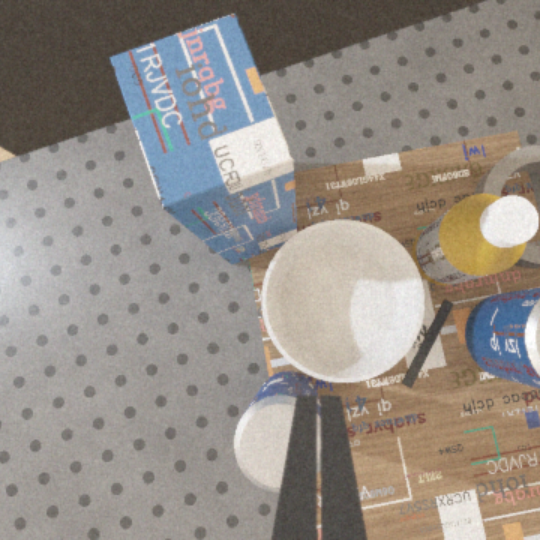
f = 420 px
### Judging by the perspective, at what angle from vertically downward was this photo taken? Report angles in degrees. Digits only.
8

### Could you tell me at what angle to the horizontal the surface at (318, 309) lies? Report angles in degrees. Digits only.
0

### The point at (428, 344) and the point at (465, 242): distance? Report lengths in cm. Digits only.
12

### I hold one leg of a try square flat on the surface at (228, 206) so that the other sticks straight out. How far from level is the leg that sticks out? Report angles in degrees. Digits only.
0

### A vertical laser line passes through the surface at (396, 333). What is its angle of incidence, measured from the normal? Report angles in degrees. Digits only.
79

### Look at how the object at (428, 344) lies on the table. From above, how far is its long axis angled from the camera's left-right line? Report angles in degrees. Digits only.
61

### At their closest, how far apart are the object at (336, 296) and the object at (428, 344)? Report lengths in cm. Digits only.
3

